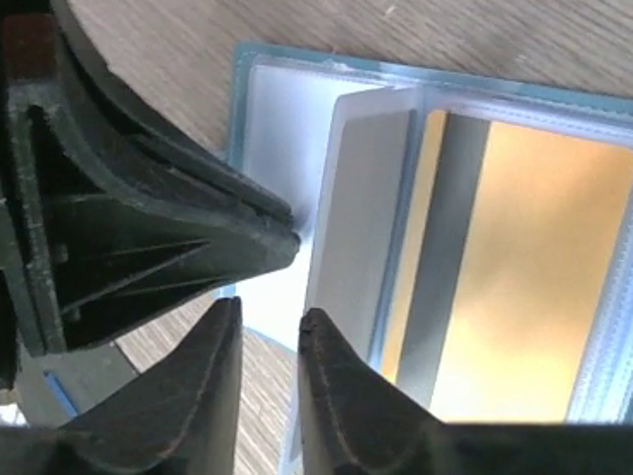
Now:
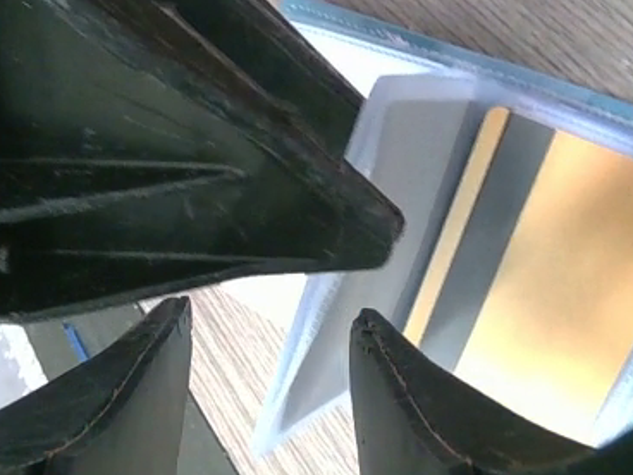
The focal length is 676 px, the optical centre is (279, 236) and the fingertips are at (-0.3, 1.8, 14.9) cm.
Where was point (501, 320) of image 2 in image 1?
[470, 319]
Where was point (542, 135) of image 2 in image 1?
[480, 128]
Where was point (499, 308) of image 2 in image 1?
[468, 303]
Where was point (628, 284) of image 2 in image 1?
[577, 260]
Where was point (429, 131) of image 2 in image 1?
[381, 142]
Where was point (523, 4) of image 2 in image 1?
[429, 16]
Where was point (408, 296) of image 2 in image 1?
[385, 302]
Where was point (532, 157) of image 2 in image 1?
[474, 150]
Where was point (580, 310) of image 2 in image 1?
[538, 296]
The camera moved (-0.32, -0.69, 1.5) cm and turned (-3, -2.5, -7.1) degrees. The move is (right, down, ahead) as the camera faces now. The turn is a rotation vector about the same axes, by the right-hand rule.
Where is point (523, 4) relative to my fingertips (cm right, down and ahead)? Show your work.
Match in image 1: (429, 16)
Lens distortion: small
Corrected for the turn = (429, 16) rotated by (3, 2.5, 7.1) degrees = (492, -4)
Disparity in x = 492 - 523 = -31 px
Pixels from centre = 492 - 279 = 213 px
Depth = (focal length · move right - pixels from centre · move ahead) / disparity = (676 · (-0.32) - 213 · 1.5) / (-31) = (-216.32 - 319.5) / (-31) = -535.82 / (-31) = 17.3 cm
Right of the camera = (x - centre x) · depth / focal length = (523 - 279) · 17.3 / 676 = 6.2 cm
Down from the camera = (y - centre y) · depth / focal length = (4 - 236) · 17.3 / 676 = -5.9 cm
From the fingertips = (right, down, depth) - fingertips = (6.2, -5.9, 17.3) - (-0.3, 1.8, 14.9) = (6.5, -7.7, 2.4) cm
Would closing now pinch that exact spot? no
